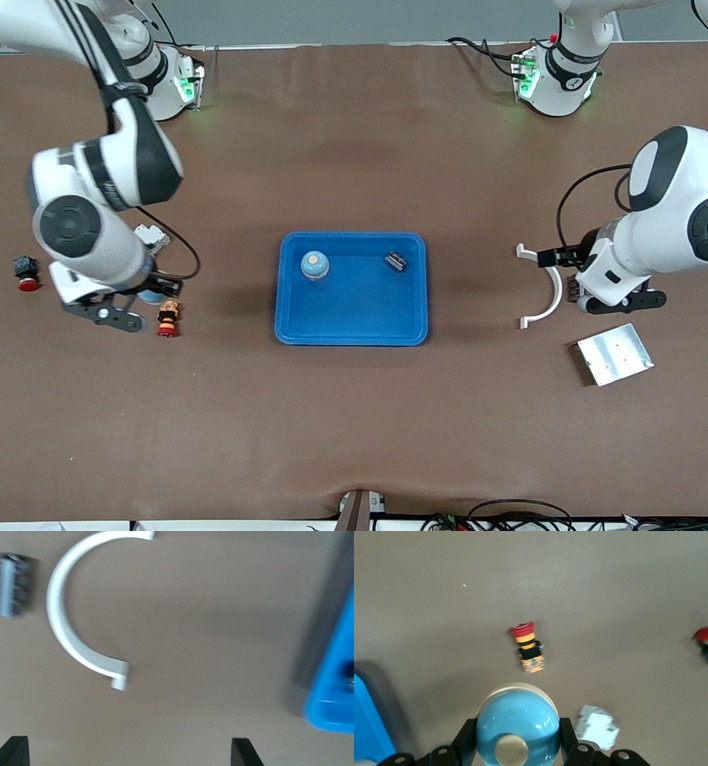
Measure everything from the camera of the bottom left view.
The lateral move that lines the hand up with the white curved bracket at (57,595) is 88 mm to the left.
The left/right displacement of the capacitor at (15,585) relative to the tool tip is 126 mm to the left.
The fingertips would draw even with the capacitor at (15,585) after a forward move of 187 mm.
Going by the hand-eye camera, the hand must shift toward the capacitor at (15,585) up.
